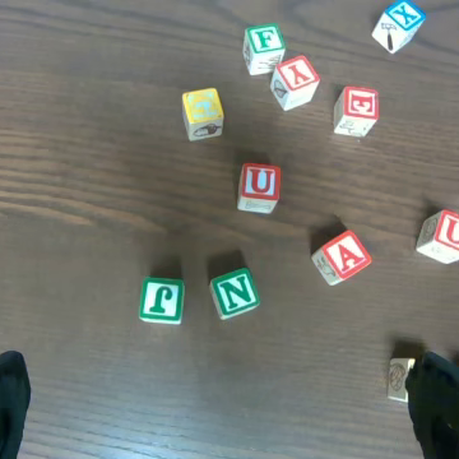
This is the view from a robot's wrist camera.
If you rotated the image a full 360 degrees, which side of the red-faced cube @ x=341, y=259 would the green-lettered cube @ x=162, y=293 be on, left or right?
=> Left
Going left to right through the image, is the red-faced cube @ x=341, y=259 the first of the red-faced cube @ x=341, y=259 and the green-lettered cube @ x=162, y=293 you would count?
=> No
